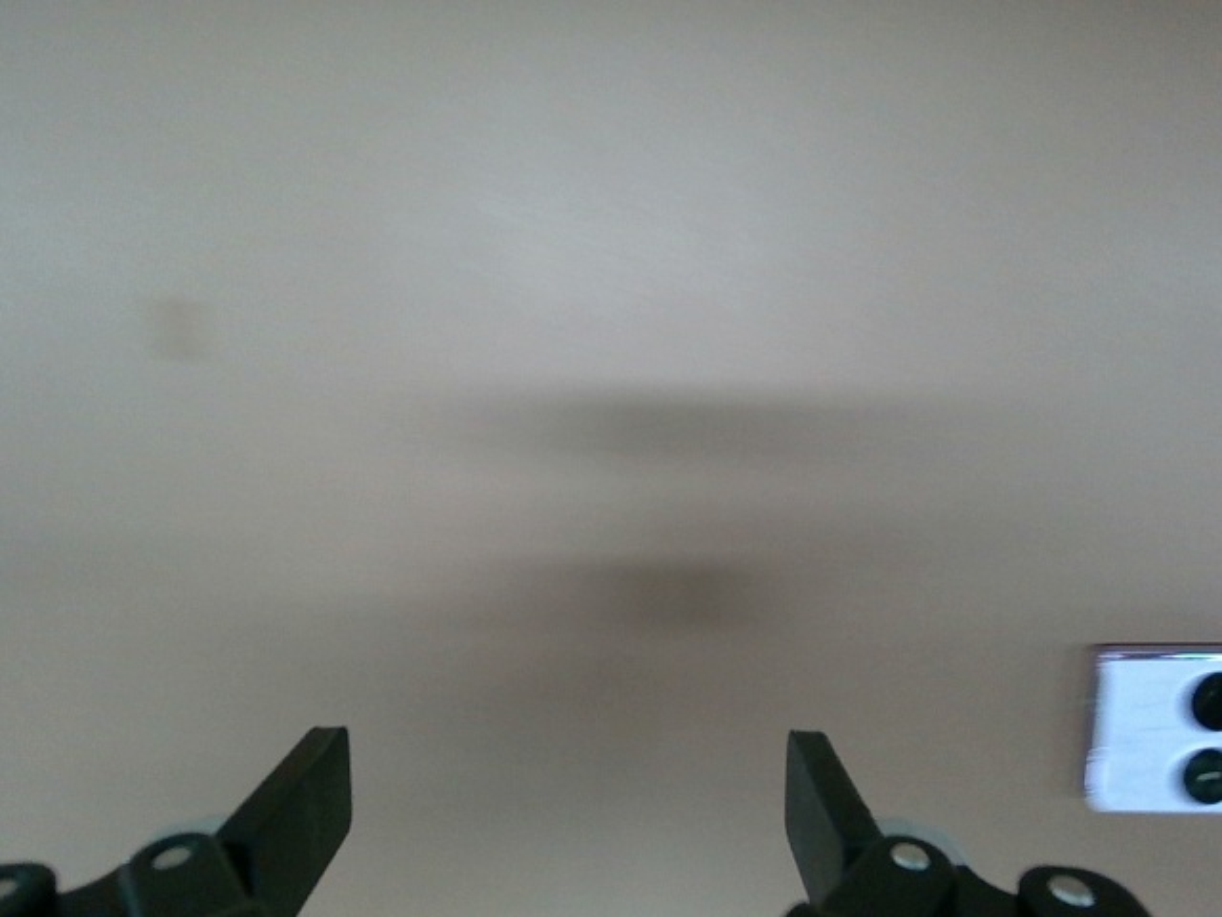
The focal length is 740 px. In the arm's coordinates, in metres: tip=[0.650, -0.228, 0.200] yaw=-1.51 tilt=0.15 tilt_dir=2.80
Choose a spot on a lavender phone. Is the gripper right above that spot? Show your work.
Lavender phone: at (1156, 726)
Where the gripper would land: (620, 499)
Offset right in the image ≈ 0.269 m
Offset up in the image ≈ -0.120 m
Image right, in the arm's axes = (cos(yaw), sin(yaw)) = (cos(-1.51), sin(-1.51)) = (0.061, -0.998)
Image up, in the arm's axes = (-sin(yaw), cos(yaw)) = (0.998, 0.061)
Move = offset right * image right + offset up * image up = 0.269 * (0.061, -0.998) + (-0.120) * (0.998, 0.061) = (-0.103, -0.276) m
Target = tip + move = (0.650, -0.228) + (-0.103, -0.276) = (0.547, -0.504) m
Distance to move = sqrt((-0.103)^2 + (-0.276)^2) = 0.295 m
Lined up (within 0.02 m)? 0.295 >= 0.02, so no
